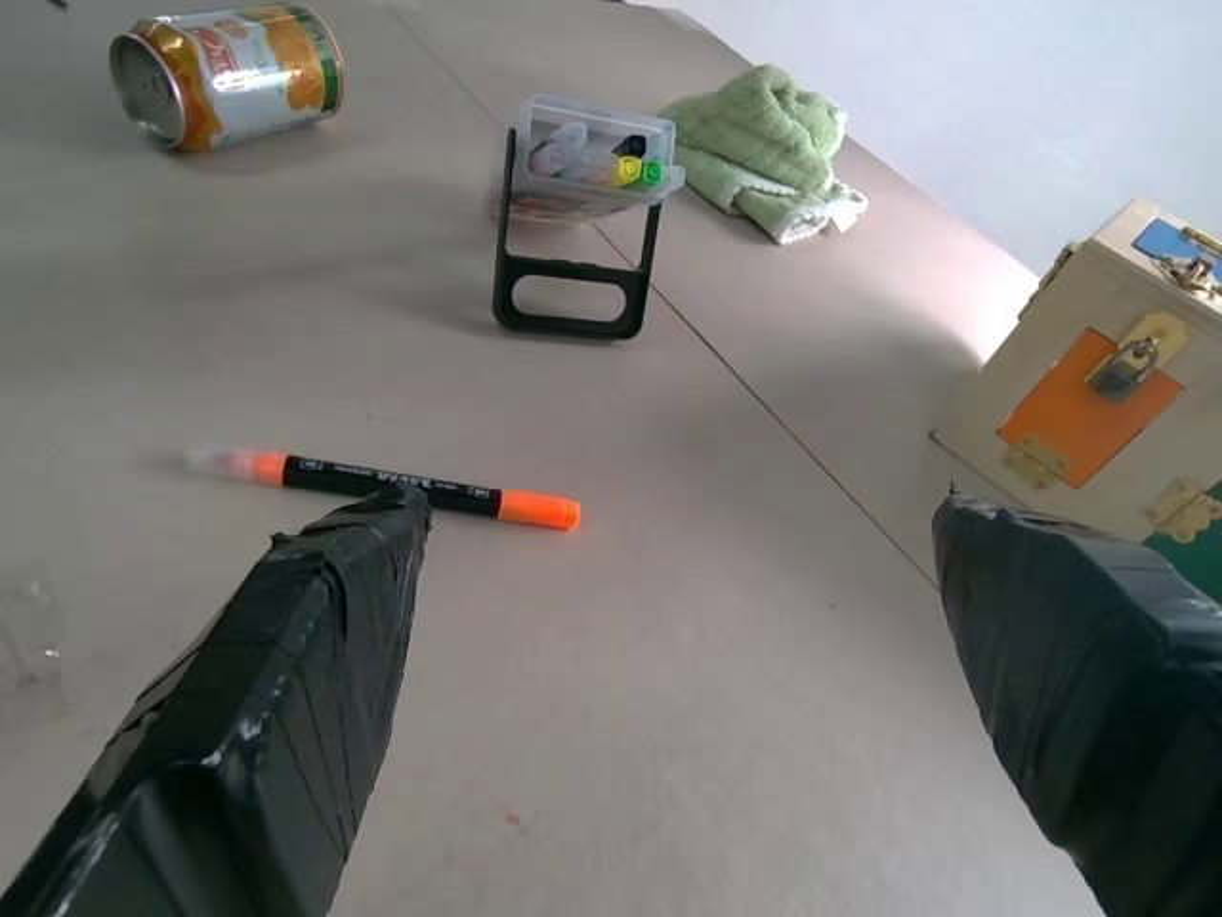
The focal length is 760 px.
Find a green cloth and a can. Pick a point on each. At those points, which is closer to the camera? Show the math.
Green cloth: at (760, 140), depth ≈ 50.1 cm
Can: at (226, 75), depth ≈ 35.9 cm
Comparison: 35.9 < 50.1
Closer to the camera: can
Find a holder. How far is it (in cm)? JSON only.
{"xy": [583, 213], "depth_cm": 38.4}
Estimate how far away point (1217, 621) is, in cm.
6.0
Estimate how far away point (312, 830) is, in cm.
6.3
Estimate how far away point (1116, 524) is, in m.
0.328
